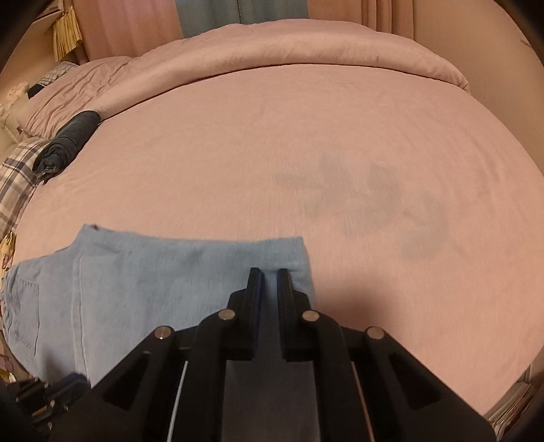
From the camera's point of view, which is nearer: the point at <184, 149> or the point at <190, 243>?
the point at <190, 243>
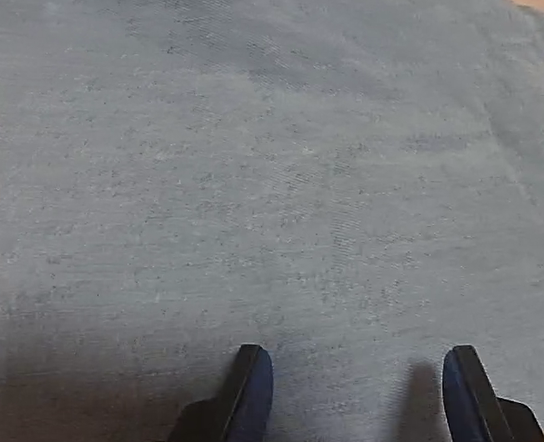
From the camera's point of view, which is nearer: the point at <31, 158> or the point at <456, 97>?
the point at <31, 158>
